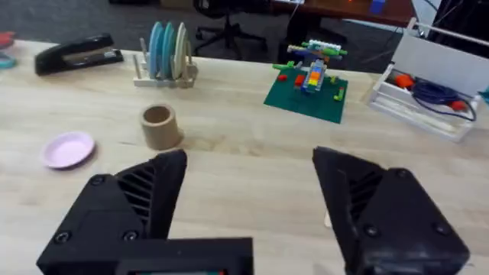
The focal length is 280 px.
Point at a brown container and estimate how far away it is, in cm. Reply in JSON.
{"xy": [160, 125], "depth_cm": 44.7}
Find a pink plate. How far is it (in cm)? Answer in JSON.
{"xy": [69, 149], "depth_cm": 47.0}
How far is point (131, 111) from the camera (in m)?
0.552
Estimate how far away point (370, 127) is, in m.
0.555
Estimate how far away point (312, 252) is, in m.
0.374
